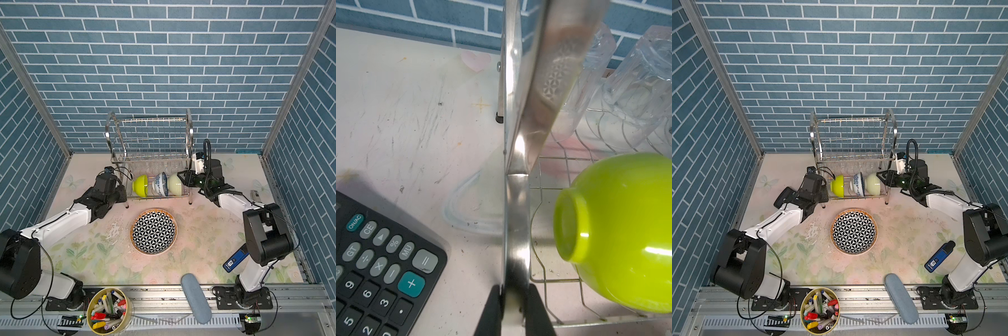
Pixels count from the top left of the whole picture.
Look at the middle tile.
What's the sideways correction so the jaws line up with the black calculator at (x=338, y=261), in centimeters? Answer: Left by 16.1 centimeters.
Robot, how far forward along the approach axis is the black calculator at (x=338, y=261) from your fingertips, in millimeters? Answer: 67 millimeters.
